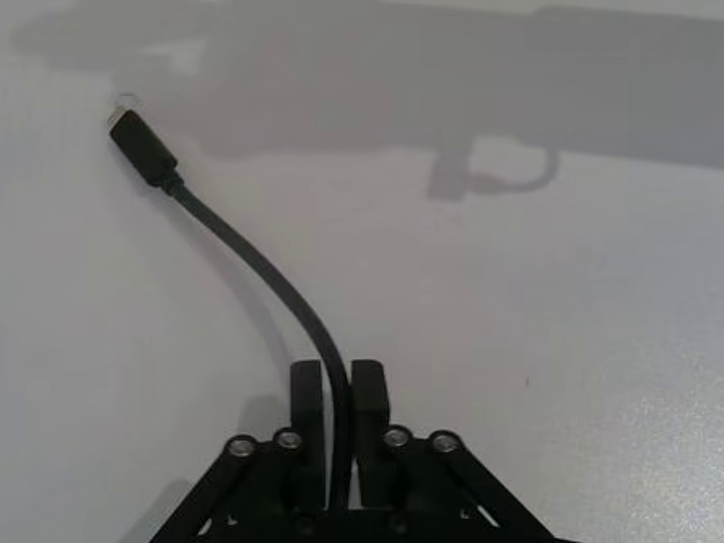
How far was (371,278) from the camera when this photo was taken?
0.728 feet

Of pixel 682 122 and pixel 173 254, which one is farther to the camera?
pixel 682 122

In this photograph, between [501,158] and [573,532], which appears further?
[501,158]

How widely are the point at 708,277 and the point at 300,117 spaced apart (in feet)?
0.52

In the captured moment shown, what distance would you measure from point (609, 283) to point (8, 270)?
0.21 m

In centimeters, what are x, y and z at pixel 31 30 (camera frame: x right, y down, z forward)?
(-13.6, -10.0, 25.9)

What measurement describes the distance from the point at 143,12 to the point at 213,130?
0.213ft

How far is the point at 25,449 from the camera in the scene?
0.19 metres

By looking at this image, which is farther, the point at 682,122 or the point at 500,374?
the point at 682,122

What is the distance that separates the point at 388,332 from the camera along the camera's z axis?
213mm

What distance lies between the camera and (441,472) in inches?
5.78

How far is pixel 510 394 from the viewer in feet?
0.68

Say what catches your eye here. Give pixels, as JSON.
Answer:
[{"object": "cable", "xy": [239, 243]}]

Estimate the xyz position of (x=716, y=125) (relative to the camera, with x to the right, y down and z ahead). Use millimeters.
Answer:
(139, -57, 265)

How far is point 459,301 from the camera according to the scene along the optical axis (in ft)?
0.72

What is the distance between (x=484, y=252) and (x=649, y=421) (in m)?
0.08

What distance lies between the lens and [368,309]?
0.708ft

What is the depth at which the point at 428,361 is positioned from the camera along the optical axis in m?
0.21
